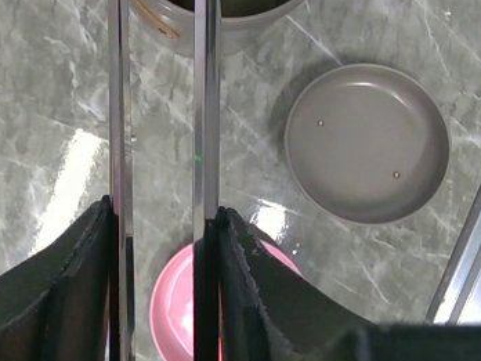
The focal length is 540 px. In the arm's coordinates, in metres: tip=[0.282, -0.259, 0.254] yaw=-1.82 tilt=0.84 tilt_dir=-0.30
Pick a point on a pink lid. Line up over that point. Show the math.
Pink lid: at (172, 321)
Where the gripper would land: (167, 164)
Gap right in the image: about 0.004 m
Gap up in the image: about -0.112 m
Image right, in the arm's axes = (cos(yaw), sin(yaw)) = (cos(-1.82), sin(-1.82)) = (-0.247, -0.969)
Image up, in the arm's axes = (-sin(yaw), cos(yaw)) = (0.969, -0.247)
Move = gap right * image right + gap up * image up = 0.004 * (-0.247, -0.969) + (-0.112) * (0.969, -0.247) = (-0.110, 0.024) m
New position = tip + move = (0.282, -0.259) + (-0.110, 0.024) = (0.172, -0.235) m
Distance to move = sqrt((-0.110)^2 + 0.024^2) = 0.113 m
Lined up to begin with (within 0.02 m)? 0.113 >= 0.02, so no
